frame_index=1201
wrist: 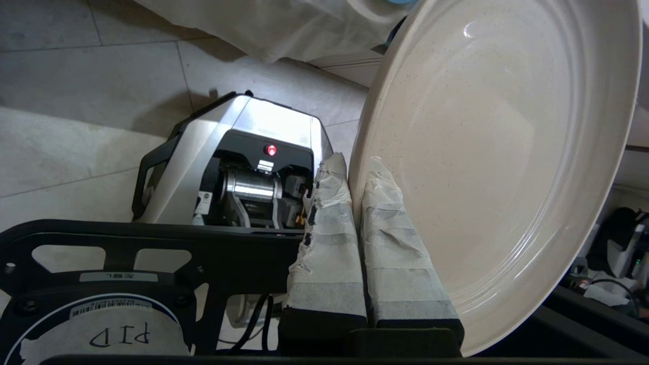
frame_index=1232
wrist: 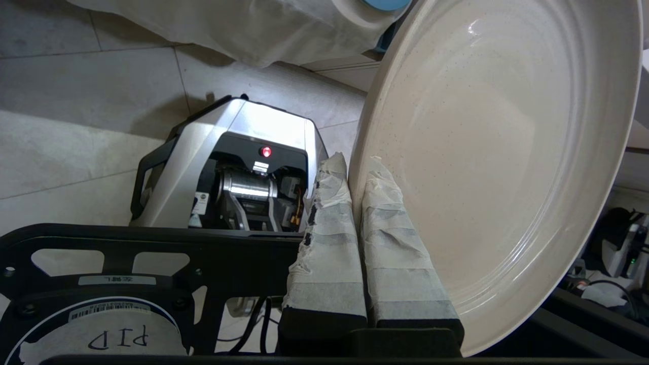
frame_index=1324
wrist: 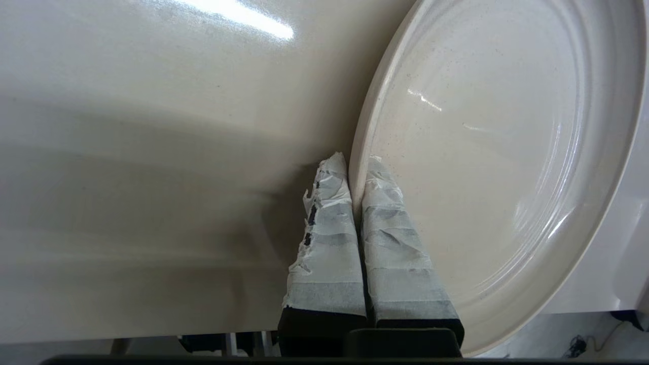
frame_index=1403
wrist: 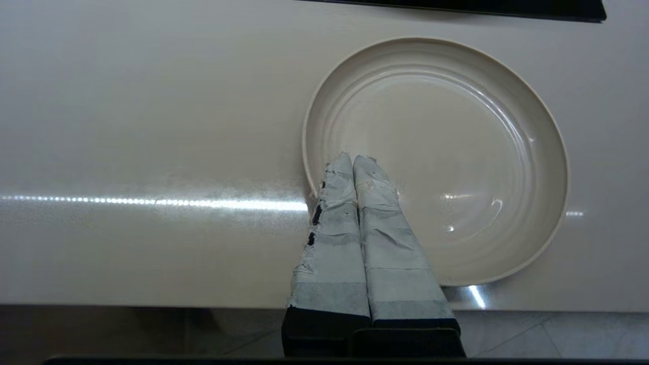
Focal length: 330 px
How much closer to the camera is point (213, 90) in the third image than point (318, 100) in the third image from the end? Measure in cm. 108.2 centimetres
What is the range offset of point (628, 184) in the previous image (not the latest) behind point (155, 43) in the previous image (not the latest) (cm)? 16.0 centimetres
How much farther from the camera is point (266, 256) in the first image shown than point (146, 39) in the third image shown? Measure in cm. 13.3 centimetres
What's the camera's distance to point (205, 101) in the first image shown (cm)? 100.4 centimetres
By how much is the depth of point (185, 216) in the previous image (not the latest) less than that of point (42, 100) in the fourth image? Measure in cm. 11.5 centimetres
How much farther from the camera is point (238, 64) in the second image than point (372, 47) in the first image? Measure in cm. 29.8 centimetres
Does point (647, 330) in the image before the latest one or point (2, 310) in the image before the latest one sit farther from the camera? point (647, 330) in the image before the latest one
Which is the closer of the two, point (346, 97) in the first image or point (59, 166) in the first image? point (59, 166) in the first image
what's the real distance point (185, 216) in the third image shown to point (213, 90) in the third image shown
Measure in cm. 5.4 centimetres
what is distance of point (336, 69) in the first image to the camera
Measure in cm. 100.8 centimetres
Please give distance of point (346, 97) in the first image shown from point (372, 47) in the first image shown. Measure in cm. 49.1 centimetres
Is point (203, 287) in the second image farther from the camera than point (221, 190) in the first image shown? no
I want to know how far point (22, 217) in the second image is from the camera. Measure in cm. 87.4 centimetres
